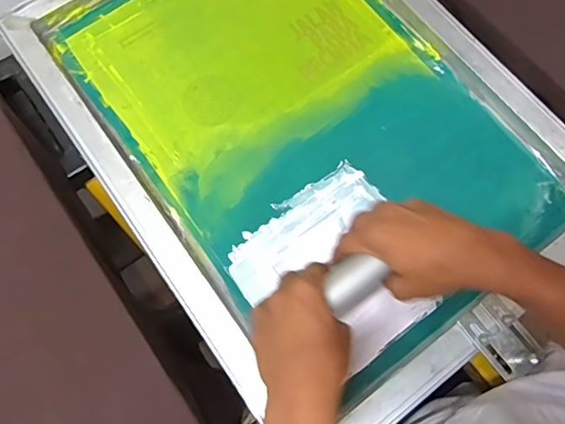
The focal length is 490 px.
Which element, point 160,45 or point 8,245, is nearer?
point 8,245

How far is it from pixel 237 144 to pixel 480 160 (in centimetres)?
29.3

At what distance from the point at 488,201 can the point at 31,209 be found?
53.6 centimetres

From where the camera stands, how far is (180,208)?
570 mm

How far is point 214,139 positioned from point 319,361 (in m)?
0.338

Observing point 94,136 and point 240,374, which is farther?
point 94,136

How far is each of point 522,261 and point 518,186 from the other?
0.235 m

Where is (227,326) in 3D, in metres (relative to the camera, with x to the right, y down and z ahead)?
(-0.054, 0.116, 0.500)

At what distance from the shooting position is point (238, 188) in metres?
0.576

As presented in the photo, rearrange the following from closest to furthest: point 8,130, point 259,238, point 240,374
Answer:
point 240,374
point 259,238
point 8,130

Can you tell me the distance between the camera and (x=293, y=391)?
330 millimetres

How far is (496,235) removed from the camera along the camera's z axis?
0.364 m

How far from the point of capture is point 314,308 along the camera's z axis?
362 mm

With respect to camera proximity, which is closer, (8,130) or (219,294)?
(219,294)

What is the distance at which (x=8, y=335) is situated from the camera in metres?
0.540

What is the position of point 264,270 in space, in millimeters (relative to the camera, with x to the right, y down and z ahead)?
(-19, 64, 538)

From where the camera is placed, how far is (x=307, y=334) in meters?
0.352

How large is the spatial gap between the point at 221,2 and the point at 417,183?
0.354 metres

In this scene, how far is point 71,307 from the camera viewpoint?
55.9 cm

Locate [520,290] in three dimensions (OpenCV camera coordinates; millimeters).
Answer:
(176, 58, 347)

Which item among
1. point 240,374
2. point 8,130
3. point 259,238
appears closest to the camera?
point 240,374

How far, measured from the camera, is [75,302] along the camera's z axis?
560 millimetres

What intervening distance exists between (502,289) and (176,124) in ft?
1.377
